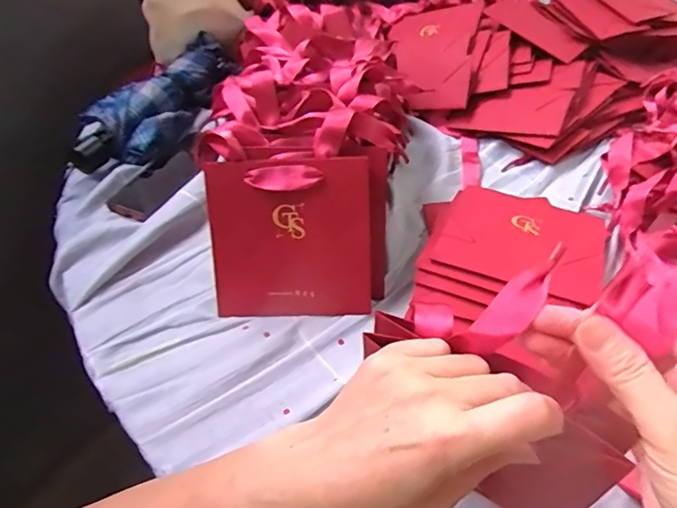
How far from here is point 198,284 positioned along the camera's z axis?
478 mm

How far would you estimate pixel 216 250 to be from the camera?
0.44 metres

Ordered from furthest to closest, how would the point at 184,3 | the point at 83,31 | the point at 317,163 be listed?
the point at 83,31 → the point at 184,3 → the point at 317,163

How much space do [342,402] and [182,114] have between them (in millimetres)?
521

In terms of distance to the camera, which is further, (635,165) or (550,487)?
(635,165)

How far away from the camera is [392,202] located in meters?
0.54

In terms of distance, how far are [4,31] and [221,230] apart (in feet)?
1.37

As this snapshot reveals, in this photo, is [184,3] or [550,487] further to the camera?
[184,3]

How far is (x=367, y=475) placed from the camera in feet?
0.69

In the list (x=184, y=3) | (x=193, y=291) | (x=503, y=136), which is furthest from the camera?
(x=184, y=3)

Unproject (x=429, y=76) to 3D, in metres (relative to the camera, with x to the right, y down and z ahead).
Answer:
(0.118, -0.231, 0.640)

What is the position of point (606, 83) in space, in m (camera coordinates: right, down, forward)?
(0.353, -0.224, 0.646)

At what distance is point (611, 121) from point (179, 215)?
0.54 metres

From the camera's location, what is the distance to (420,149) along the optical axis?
62.4 cm

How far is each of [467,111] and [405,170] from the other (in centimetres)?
11.9

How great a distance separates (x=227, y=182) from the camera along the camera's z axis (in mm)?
415

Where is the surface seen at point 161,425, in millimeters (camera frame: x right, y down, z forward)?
(-138, 133, 380)

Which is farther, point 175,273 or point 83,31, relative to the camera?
point 83,31

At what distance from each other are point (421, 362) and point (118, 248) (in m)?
0.38

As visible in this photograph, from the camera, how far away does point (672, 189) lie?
46.0cm

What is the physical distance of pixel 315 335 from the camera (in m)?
0.43

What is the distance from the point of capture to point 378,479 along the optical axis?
0.686 feet

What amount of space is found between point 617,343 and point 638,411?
2.9cm
